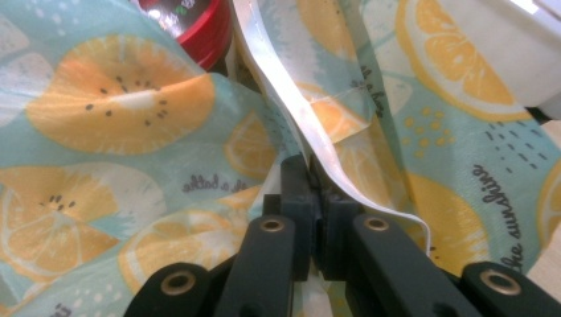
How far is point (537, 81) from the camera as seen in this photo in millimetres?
107

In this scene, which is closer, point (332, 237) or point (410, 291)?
point (410, 291)

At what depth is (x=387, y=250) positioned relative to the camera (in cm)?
6.0

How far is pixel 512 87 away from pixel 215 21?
11.6 centimetres

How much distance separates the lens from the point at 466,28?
0.10 m

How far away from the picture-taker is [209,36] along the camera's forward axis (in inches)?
3.53

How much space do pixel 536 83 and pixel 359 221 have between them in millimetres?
96

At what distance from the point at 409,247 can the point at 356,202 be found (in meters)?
0.02

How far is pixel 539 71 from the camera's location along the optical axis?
0.10m

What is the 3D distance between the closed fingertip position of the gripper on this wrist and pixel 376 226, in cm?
4.6

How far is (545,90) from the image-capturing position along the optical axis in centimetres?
10.8

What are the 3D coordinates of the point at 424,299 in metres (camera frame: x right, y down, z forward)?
(0.024, 0.023, 0.047)

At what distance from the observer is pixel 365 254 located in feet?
0.21

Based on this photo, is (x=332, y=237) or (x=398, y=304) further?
(x=332, y=237)

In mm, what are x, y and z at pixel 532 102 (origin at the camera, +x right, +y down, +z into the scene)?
(102, -23, 115)

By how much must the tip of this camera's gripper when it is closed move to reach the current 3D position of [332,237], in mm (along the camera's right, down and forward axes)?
(5, 15, -35)

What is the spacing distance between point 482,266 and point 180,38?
0.09 m

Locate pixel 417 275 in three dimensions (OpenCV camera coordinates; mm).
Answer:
(25, 22, 52)

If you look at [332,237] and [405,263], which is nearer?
[405,263]

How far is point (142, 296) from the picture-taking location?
0.170 ft

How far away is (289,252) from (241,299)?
1.6 cm

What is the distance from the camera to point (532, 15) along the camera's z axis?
3.67 inches
